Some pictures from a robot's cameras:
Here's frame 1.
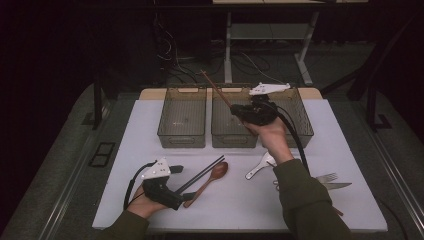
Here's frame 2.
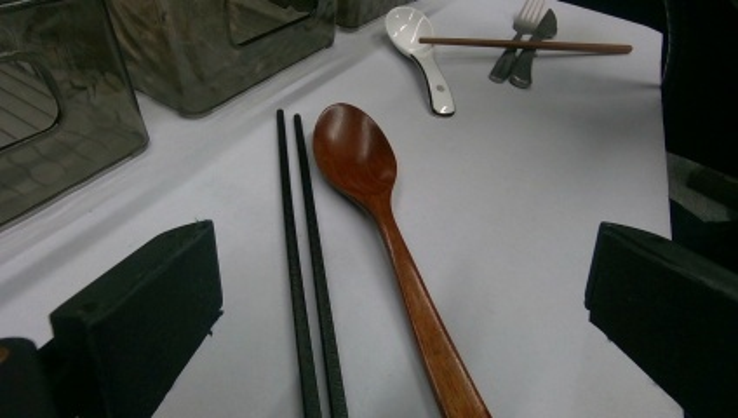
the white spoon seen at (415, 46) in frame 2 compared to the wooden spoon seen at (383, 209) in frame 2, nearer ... The wooden spoon
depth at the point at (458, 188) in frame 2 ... 21 cm
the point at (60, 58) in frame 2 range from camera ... 14 cm
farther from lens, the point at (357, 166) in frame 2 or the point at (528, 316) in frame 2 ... The point at (357, 166) in frame 2
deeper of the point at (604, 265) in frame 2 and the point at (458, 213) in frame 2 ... The point at (458, 213) in frame 2
